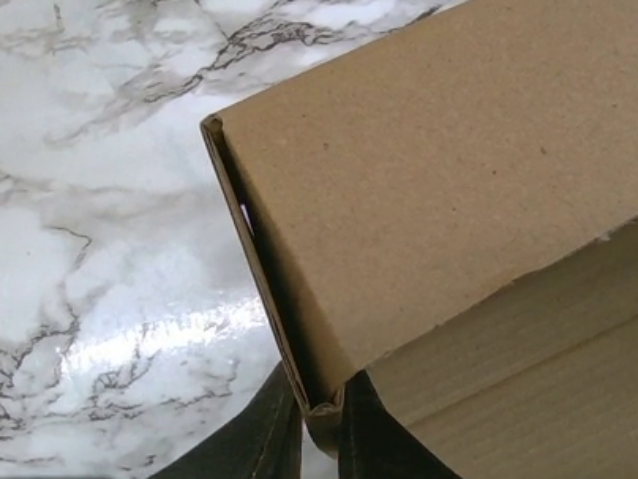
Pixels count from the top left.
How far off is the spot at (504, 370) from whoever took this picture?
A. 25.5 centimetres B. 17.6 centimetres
B
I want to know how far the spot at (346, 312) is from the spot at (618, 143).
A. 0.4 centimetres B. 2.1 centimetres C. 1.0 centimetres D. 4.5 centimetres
D
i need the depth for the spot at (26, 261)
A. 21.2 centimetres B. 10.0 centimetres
A
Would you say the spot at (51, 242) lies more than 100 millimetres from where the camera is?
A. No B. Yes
B
